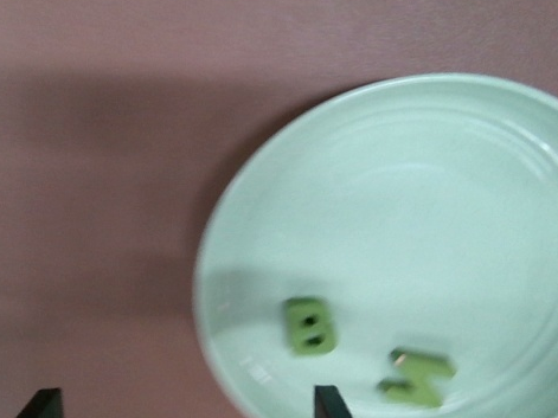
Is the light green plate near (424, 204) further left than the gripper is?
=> no
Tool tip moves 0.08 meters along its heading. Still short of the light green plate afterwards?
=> no
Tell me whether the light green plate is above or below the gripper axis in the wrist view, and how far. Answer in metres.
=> up 0.066 meters
